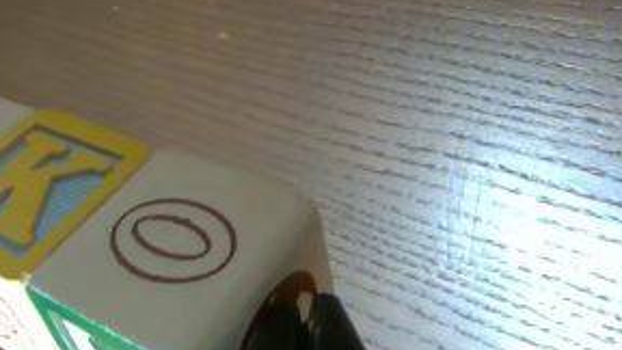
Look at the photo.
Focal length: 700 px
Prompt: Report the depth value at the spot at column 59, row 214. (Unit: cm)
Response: 10.6 cm

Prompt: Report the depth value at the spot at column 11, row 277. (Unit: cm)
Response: 9.9 cm

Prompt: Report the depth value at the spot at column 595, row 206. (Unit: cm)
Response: 17.2 cm

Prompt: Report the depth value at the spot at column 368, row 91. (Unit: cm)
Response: 19.6 cm

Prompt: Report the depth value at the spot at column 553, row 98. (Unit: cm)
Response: 16.8 cm

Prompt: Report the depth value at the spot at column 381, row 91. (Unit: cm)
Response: 19.3 cm

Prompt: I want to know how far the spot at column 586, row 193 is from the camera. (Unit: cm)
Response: 17.2 cm

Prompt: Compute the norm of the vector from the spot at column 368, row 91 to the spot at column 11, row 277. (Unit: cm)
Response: 11.9 cm

